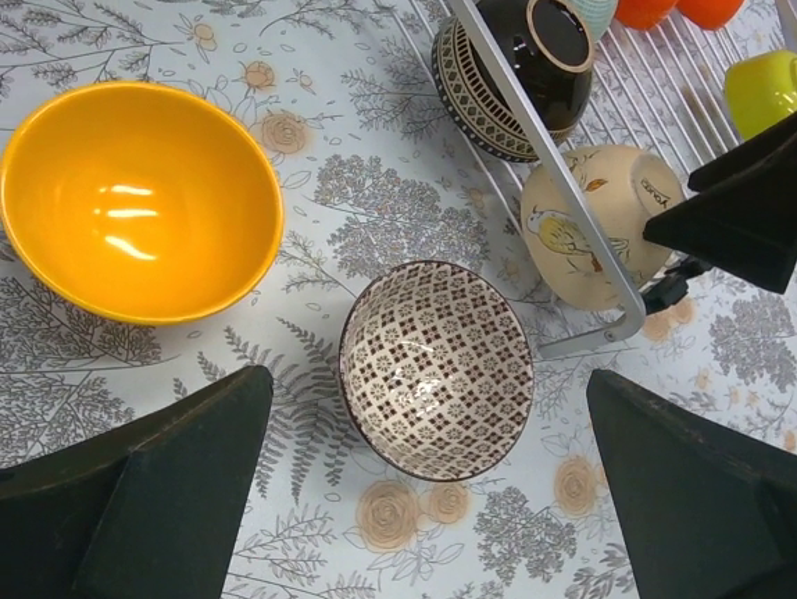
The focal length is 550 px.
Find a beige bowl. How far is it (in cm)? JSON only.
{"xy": [436, 367], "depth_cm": 33.8}
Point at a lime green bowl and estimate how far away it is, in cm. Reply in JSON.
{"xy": [769, 85], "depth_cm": 49.0}
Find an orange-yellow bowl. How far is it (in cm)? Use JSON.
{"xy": [143, 207], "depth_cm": 26.7}
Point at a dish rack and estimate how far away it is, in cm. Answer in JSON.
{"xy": [696, 57], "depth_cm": 60.0}
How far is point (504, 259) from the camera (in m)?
0.400
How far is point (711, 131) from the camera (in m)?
0.581
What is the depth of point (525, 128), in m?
0.312
